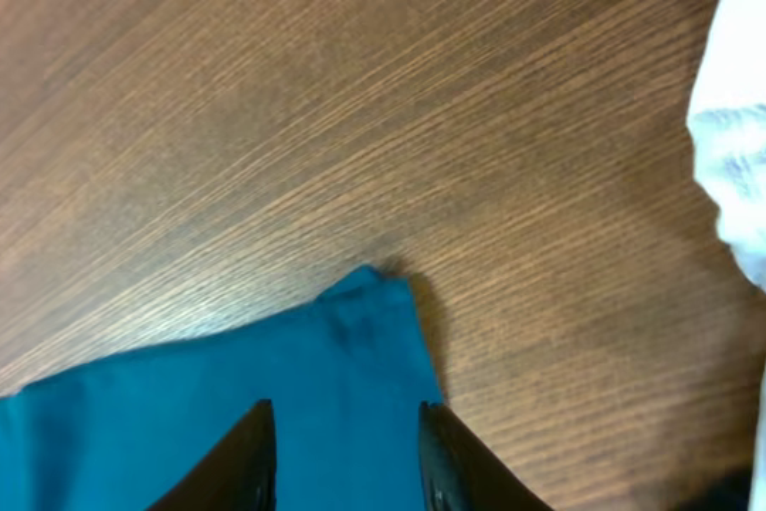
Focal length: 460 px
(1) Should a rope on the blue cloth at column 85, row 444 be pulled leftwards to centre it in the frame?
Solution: no
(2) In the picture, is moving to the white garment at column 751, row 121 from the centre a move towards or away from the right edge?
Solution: towards
